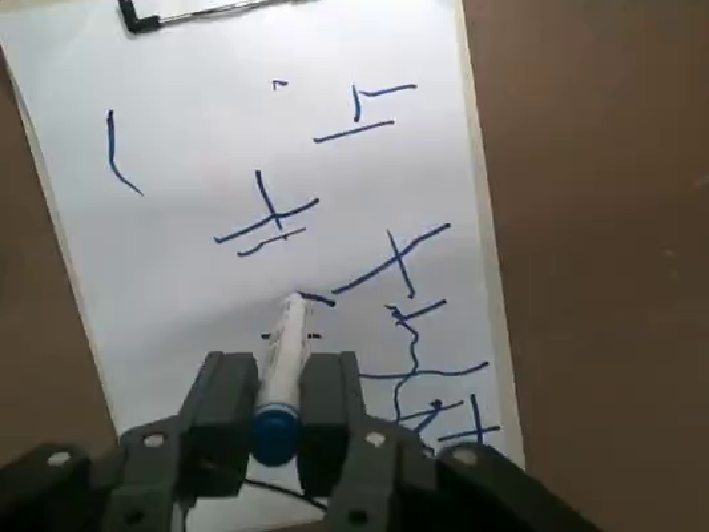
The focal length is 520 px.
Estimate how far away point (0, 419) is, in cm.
28.7
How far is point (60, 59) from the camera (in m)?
0.248
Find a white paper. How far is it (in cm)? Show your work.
Position in the image: (214, 100)
Edge pixels: (65, 253), (476, 191)
Apparent span = sqrt((476 - 65)^2 + (253 - 191)^2) = 416 px
True span ≈ 21.5 cm
Distance = focal length * true span / apparent span = 520 * 21.5 / 416 = 26.9 cm
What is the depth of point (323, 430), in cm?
11.2
